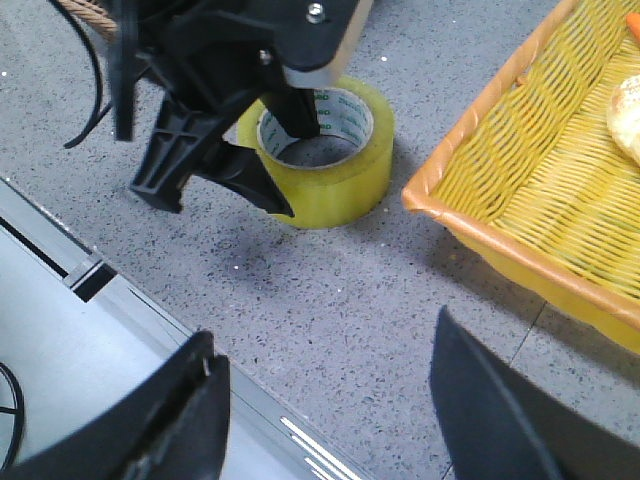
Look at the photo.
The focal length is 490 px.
### If the carrot located at (634, 17) were pushed toward the right edge of the photo, would it get horizontally farther from the tape located at (327, 195)?
Yes.

### If the photo is cropped starting at the upper edge, would the carrot located at (634, 17) be removed before the tape located at (327, 195)?
Yes.

### If the camera had to face away from the yellow woven basket located at (530, 180), which way would it rotate, right or left?
Left.

### Suppose the carrot located at (634, 17) gets flicked horizontally so it leaves the picture as soon as possible. Does it go left or right?
Right.

### If this image were split down the middle into two tiles, which tile would lack the part of the yellow woven basket located at (530, 180), right or left?
Left.

